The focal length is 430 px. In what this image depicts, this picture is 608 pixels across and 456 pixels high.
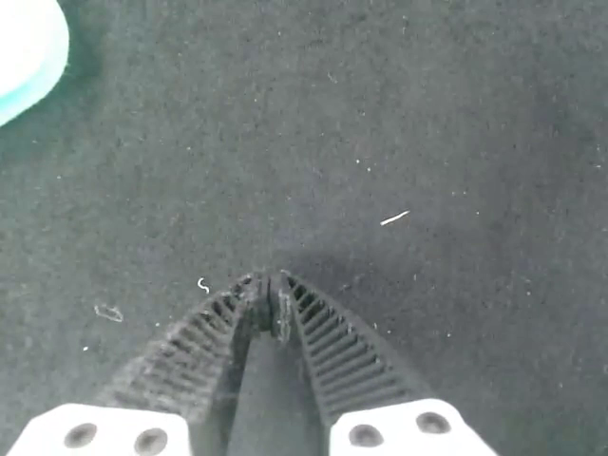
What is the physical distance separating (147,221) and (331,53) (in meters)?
0.087

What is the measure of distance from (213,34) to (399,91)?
6.9cm

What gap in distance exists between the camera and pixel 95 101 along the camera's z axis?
0.487 feet

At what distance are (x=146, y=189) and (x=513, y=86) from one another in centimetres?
13.4

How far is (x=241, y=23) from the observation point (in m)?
0.153

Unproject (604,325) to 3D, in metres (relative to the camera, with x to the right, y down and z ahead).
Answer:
(0.106, 0.036, 0.149)

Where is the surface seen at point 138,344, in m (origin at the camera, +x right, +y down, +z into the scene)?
(-0.053, 0.041, 0.143)

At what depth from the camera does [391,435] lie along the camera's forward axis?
0.246 ft

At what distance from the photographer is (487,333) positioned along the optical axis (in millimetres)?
148

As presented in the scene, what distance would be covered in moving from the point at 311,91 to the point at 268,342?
0.285ft

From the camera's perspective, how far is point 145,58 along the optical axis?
0.150 metres

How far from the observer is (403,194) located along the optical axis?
150 mm

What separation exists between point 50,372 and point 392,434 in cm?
11.8

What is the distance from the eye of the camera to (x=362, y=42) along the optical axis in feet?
0.506

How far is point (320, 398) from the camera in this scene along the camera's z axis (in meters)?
0.085

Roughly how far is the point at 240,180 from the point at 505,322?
10.3cm

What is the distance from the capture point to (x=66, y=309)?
143 mm

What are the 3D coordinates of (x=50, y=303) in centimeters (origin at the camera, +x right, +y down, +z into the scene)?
(-8.2, 2.7, 14.3)
